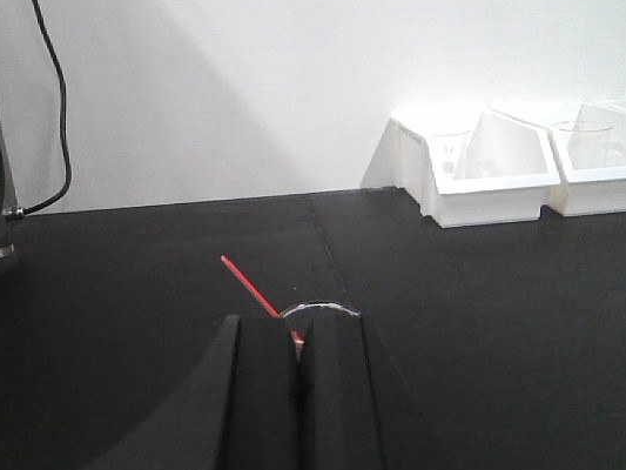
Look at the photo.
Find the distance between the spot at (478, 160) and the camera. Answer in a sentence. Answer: Measured from the camera, the spot at (478, 160) is 88.3 cm away.
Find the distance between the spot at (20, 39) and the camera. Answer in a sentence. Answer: Measured from the camera, the spot at (20, 39) is 79.1 cm away.
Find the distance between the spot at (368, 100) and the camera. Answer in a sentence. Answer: Measured from the camera, the spot at (368, 100) is 88.4 cm away.
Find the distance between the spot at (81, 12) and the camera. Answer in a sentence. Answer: Measured from the camera, the spot at (81, 12) is 78.9 cm away.
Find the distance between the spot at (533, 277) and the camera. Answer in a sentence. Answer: Measured from the camera, the spot at (533, 277) is 60.0 cm away.
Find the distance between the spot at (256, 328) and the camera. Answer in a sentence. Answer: Measured from the camera, the spot at (256, 328) is 10.9 cm away.
